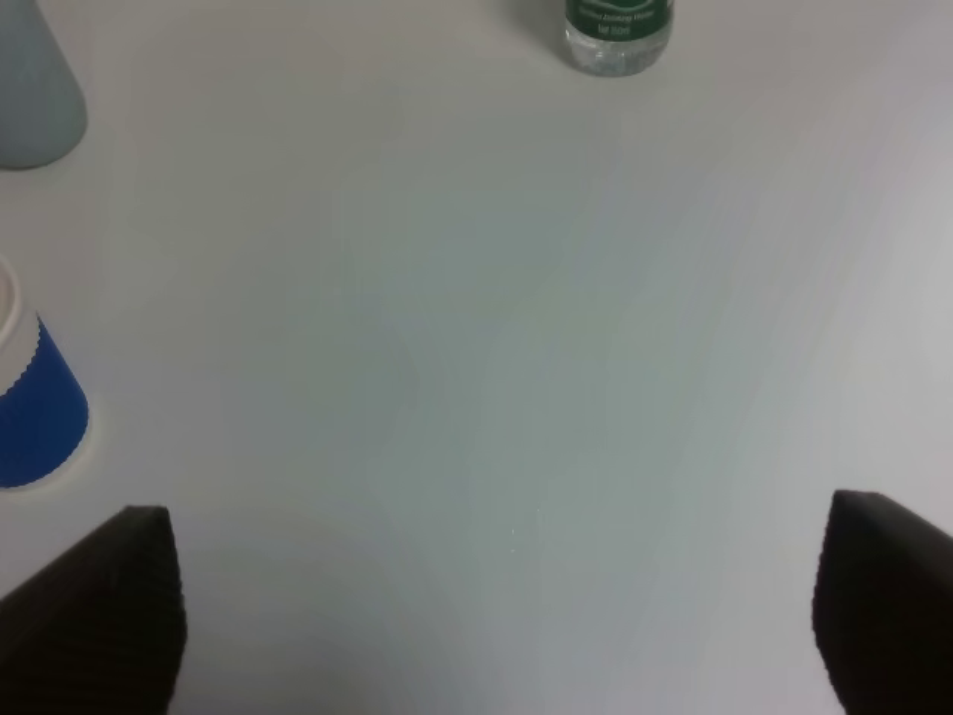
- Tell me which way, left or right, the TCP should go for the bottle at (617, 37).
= right
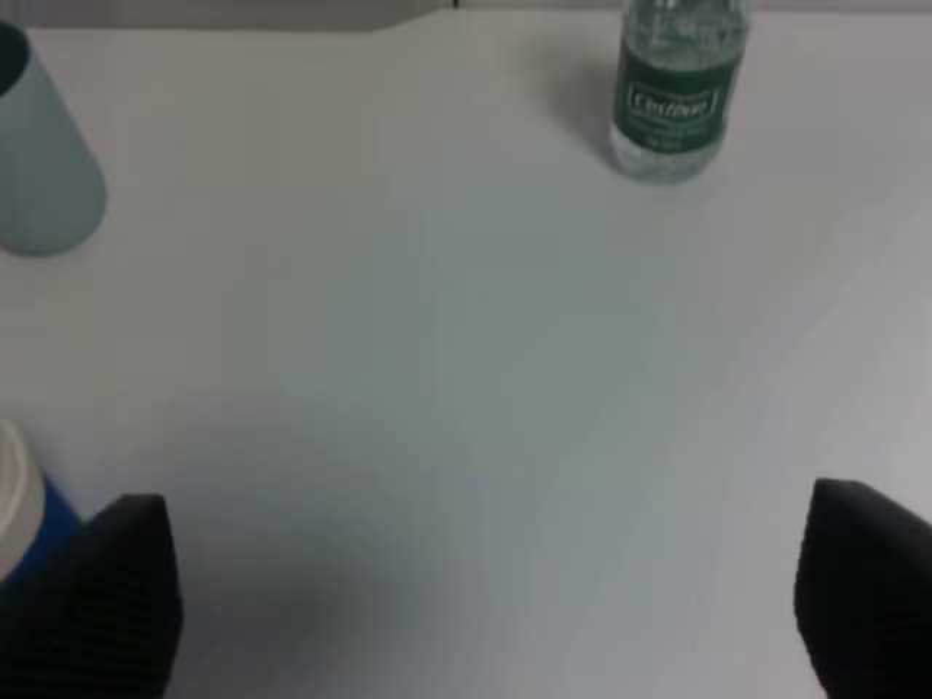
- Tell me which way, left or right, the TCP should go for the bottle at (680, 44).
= right
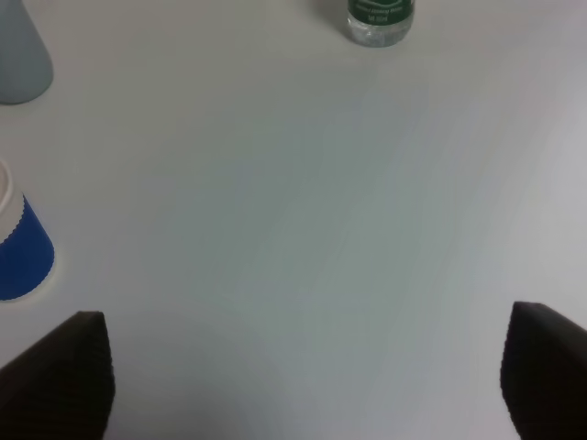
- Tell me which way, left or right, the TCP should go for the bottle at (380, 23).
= right
